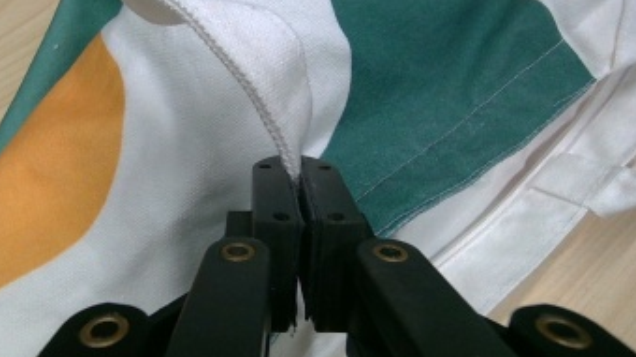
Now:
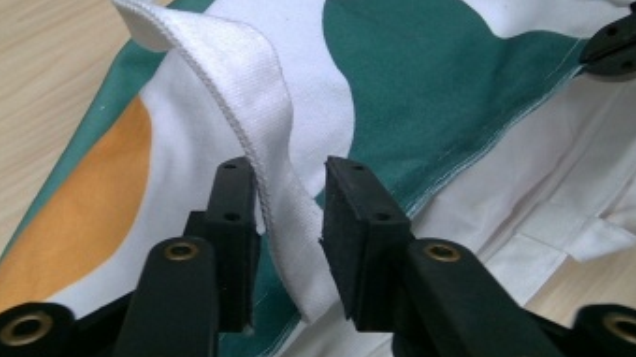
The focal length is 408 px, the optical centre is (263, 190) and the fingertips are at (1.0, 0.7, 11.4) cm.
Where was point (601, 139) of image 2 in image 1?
[629, 81]
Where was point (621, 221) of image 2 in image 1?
out of view
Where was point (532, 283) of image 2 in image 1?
[546, 242]
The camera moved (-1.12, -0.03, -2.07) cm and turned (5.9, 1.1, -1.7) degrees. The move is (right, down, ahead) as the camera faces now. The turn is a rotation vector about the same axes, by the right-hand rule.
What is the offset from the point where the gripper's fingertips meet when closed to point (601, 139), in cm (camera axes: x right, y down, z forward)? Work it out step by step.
Match in image 1: (629, 81)
Lens distortion: small, but the parallax is too slight for a reliable depth
Estimated depth ≈ 23.3 cm
Right of the camera ≈ 19.6 cm
Down from the camera ≈ -3.0 cm
From the fingertips = (right, down, depth) − fingertips = (19.6, -3.0, 23.3) − (1.0, 0.7, 11.4) = (18.6, -3.7, 11.9) cm
Is that point where the fingertips would close? no
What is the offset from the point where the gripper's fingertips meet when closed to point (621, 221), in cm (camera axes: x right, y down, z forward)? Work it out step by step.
Match in image 1: out of view, so can't triangulate
Estimated depth ≈ 22.8 cm
Right of the camera ≈ 20.3 cm
Down from the camera ≈ 1.7 cm
From the fingertips = (right, down, depth) − fingertips = (20.3, 1.7, 22.8) − (1.0, 0.7, 11.4) = (19.3, 1.0, 11.4) cm
Is that point where the fingertips would close? no
